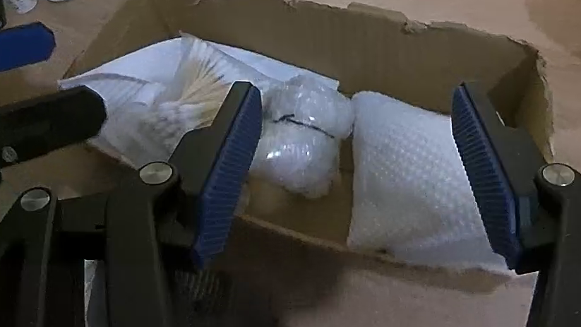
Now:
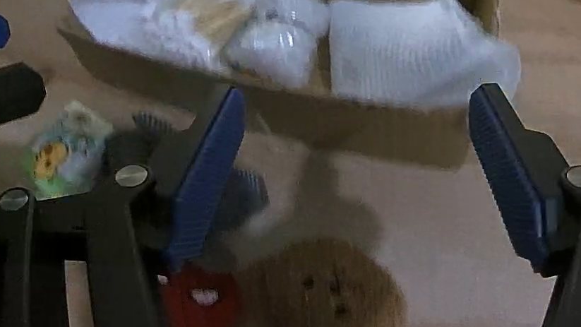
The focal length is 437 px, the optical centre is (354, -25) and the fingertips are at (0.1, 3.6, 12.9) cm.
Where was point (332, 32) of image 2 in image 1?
[356, 136]
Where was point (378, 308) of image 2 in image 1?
out of view
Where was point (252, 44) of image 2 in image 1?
[264, 155]
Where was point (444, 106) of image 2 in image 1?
[483, 265]
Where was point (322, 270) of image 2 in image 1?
out of view
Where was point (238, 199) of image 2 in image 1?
[249, 319]
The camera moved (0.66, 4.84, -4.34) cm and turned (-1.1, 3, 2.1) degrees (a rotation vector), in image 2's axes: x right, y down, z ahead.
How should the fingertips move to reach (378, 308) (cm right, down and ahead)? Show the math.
Same point in image 1: out of view, so can't triangulate
Depth ≈ 14.1 cm
Right of the camera ≈ 1.0 cm
Down from the camera ≈ 13.8 cm
Offset = (right, down, depth) - fingertips = (1.0, 13.8, 14.1) - (0.1, 3.6, 12.9) = (0.9, 10.2, 1.2) cm
If I closed now, would that point be between the fingertips? no
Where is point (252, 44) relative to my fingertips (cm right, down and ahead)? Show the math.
Same point in image 1: (264, 155)
Lens distortion: too large to triangulate
Depth ≈ 25.2 cm
Right of the camera ≈ -6.1 cm
Down from the camera ≈ 4.1 cm
Offset = (right, down, depth) - fingertips = (-6.1, 4.1, 25.2) - (0.1, 3.6, 12.9) = (-6.2, 0.5, 12.3) cm
If I closed now, would that point be between the fingertips? no
